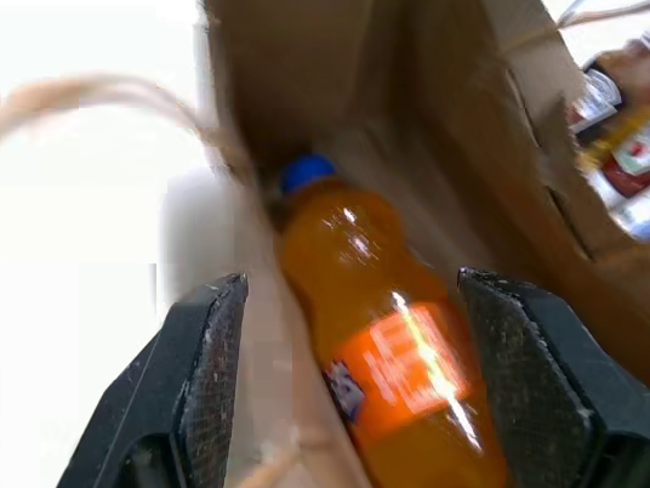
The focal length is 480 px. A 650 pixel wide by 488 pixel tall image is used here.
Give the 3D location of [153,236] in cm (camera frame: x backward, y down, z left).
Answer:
(-21.5, -0.4, 7.9)

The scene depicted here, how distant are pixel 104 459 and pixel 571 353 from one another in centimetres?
6.4

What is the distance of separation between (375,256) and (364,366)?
0.142ft

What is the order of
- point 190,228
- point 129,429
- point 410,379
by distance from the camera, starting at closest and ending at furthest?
point 129,429 → point 410,379 → point 190,228

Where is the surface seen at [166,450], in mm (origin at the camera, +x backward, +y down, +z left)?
(-60, 27, 20)

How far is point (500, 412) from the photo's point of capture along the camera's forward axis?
0.08 meters

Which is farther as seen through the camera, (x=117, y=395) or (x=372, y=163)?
(x=372, y=163)

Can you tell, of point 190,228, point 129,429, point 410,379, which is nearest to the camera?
point 129,429

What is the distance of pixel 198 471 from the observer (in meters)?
0.07

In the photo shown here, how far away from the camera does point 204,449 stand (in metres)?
0.07

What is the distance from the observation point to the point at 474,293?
9.4 centimetres

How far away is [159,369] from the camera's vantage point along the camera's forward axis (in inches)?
2.62

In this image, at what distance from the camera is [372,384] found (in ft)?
0.52

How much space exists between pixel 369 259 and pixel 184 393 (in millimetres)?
127

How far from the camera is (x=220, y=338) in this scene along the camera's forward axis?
7.7cm

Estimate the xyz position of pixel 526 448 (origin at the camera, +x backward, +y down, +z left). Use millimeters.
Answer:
(-75, 32, -31)

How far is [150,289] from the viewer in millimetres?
201

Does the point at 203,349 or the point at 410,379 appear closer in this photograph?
the point at 203,349

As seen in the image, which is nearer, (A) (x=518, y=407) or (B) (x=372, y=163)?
(A) (x=518, y=407)

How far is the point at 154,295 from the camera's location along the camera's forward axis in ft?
0.66

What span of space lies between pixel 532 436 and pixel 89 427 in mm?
64

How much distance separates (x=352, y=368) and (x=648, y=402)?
4.32 inches

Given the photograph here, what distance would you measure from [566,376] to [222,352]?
5.2cm
